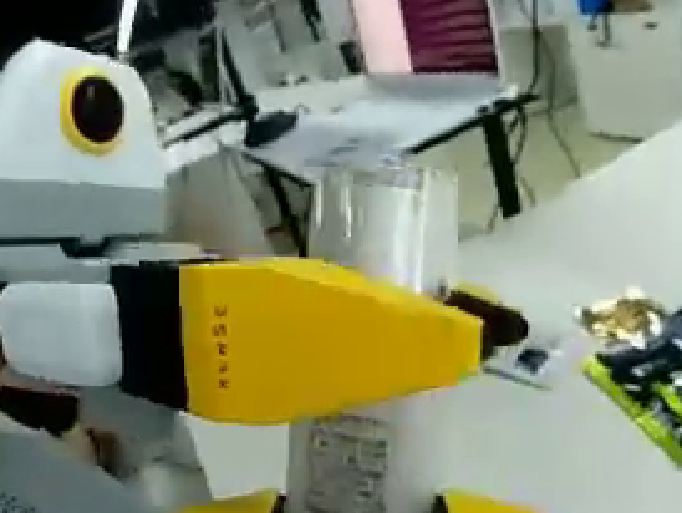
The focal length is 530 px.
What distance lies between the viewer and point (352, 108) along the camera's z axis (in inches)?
29.51

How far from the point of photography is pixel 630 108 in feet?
8.121

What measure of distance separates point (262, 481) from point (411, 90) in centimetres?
55.3

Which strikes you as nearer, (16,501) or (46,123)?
(46,123)

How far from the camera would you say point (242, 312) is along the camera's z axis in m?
0.080

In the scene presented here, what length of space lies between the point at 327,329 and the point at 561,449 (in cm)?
26.1

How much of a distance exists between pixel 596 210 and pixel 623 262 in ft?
0.399

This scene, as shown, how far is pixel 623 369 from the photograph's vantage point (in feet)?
1.019

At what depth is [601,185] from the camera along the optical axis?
22.73 inches

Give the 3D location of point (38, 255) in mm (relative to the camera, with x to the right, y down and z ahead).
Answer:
(-86, 0, 132)

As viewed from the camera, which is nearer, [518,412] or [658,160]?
[518,412]

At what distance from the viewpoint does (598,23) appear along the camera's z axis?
2418 millimetres

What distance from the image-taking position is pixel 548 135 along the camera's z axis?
3.164m

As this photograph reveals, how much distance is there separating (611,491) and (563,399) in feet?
0.272

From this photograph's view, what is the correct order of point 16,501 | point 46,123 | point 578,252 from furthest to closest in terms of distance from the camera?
point 578,252 > point 16,501 > point 46,123

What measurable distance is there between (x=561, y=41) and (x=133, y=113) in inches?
145.19

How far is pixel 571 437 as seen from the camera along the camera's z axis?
0.282 metres

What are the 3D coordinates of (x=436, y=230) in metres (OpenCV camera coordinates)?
(0.019, -0.005, 0.103)

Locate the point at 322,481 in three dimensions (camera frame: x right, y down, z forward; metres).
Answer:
(-0.004, 0.045, 0.098)

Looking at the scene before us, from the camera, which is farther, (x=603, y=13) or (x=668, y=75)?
(x=603, y=13)

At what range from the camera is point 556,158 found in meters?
2.752

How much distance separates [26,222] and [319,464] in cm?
10.7

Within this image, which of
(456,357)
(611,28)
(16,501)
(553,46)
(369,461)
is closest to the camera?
(456,357)
